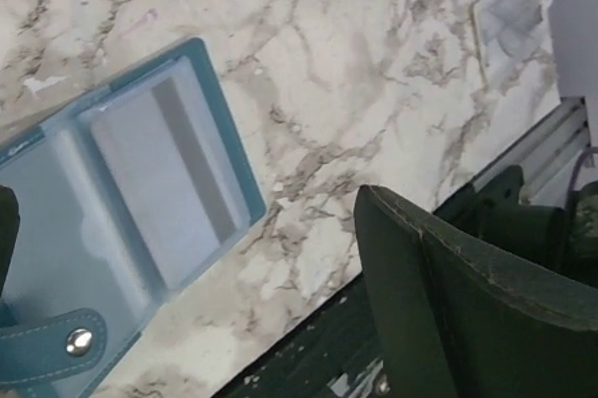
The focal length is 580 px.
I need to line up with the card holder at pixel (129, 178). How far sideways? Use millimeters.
left: 30
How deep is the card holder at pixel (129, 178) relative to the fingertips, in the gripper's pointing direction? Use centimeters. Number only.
6.3
